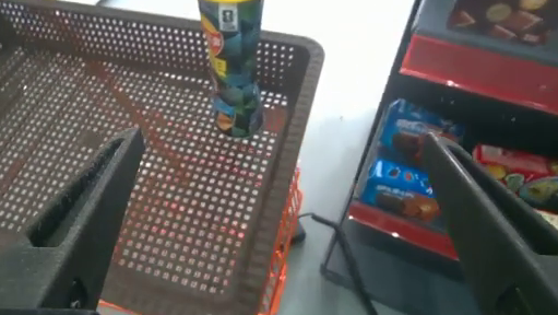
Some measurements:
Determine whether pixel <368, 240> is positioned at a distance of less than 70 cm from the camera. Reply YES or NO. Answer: NO
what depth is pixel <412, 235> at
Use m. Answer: 0.722 m
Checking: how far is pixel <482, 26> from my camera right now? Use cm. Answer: 36.9 cm
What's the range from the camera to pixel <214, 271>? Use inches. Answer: 14.9 in
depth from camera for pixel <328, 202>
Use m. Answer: 1.217 m
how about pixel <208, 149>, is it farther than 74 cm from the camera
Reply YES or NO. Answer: NO
